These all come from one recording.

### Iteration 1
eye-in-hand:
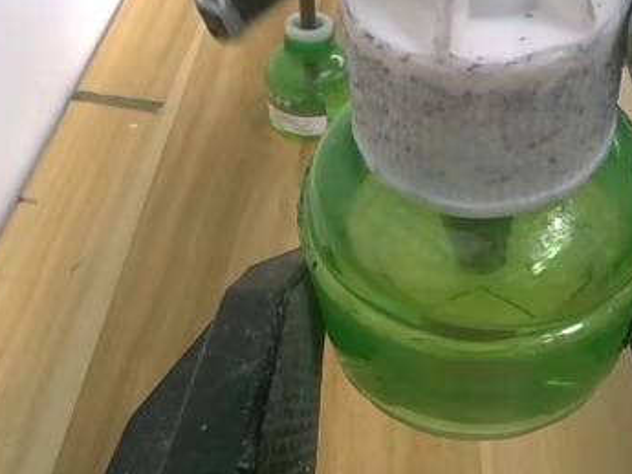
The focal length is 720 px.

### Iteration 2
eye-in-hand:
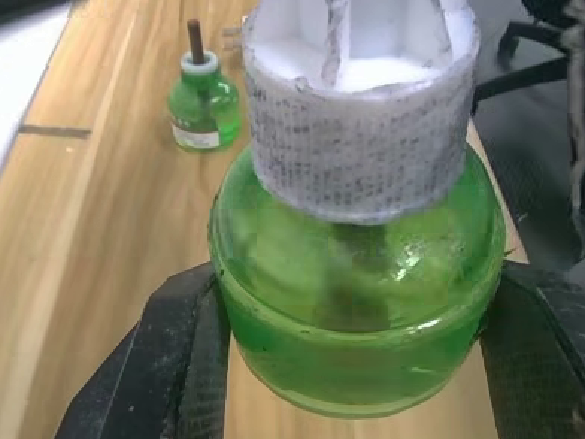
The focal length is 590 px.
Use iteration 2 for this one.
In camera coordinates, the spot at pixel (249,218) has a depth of 8 centimetres.
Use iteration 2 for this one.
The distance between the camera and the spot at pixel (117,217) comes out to 32 centimetres.
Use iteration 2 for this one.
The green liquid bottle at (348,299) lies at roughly 7 centimetres from the camera.
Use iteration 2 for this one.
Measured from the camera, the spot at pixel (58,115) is 38 centimetres away.
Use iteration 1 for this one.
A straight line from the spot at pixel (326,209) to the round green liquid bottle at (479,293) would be 2 centimetres long.
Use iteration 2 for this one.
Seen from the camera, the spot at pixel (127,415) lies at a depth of 6 centimetres.
